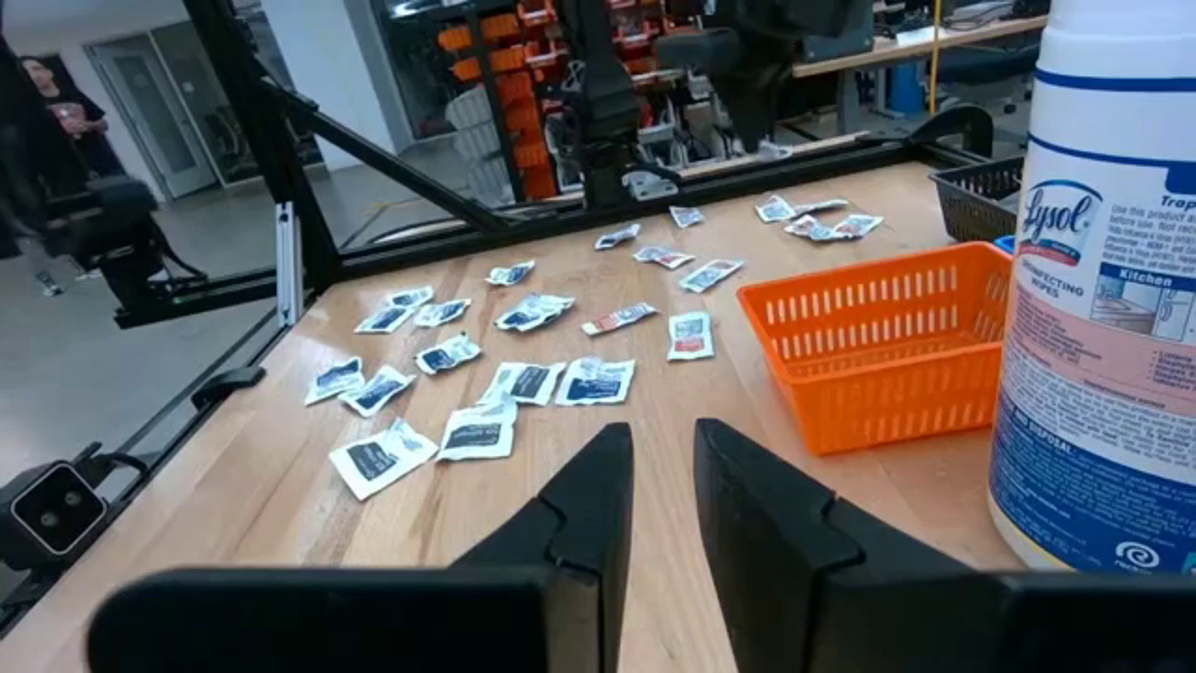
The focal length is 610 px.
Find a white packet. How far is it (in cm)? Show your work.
Pixel: (595, 384)
Edges: (563, 381), (630, 381)
Size in pixels = 630 - 563 = 67 px
True size ≈ 4.6 cm
Depth = focal length × true size / size in pixels = 610 × 4.6 / 67 = 41.9 cm
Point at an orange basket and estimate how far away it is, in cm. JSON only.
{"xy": [879, 329], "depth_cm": 37.5}
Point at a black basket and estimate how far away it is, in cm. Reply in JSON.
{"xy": [978, 178], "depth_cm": 48.6}
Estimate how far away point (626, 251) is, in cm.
63.3
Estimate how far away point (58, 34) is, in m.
4.12
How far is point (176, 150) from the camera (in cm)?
447.2
